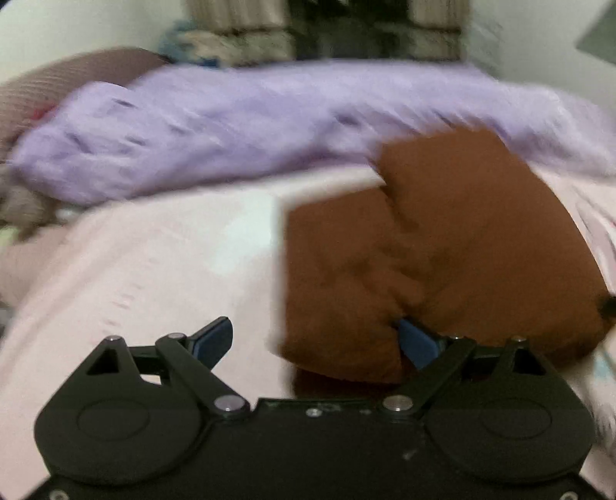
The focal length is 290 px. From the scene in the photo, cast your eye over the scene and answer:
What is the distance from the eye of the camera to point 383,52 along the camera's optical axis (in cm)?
257.8

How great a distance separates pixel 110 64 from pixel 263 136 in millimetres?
1408

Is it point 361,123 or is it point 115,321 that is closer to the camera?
point 115,321

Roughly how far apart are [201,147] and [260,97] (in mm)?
257

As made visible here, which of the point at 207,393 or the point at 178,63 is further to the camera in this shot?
the point at 178,63

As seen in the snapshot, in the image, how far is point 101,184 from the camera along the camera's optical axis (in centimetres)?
44.6

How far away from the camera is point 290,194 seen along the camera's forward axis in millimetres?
391

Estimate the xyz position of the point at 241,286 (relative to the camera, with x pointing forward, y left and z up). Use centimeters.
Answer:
(27.4, 7.3, -3.6)

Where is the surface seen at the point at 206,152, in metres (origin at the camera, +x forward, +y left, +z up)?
(0.426, 0.177, 0.158)

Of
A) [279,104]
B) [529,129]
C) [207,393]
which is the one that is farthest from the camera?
[279,104]

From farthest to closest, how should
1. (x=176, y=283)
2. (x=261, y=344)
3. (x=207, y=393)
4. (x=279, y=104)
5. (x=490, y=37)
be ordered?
(x=490, y=37), (x=279, y=104), (x=176, y=283), (x=261, y=344), (x=207, y=393)

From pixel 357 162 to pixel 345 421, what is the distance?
1.417 ft

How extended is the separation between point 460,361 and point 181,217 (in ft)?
1.29

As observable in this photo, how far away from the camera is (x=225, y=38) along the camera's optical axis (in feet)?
5.44

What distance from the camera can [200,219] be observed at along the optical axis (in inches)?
14.52

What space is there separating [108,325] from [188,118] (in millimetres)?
492

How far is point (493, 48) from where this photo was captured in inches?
59.77

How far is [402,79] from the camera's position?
1.937 feet

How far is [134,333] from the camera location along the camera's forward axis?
0.769 feet

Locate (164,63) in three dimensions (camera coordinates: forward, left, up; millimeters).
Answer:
(1471, 1047, 1296)

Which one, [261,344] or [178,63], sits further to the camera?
[178,63]

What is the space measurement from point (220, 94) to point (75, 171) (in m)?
0.41

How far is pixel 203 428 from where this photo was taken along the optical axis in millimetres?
51
